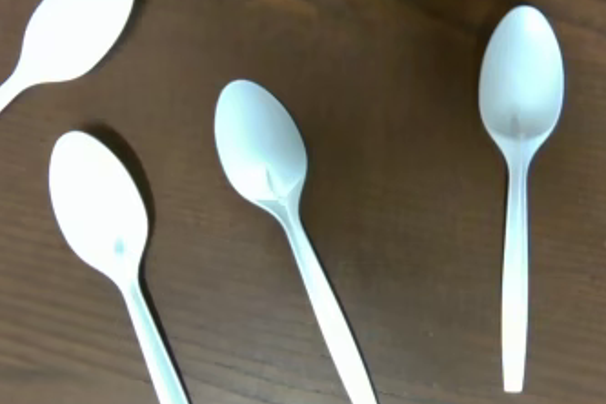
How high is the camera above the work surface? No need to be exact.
Approximately 27 cm

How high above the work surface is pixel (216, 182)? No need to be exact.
Approximately 0 cm

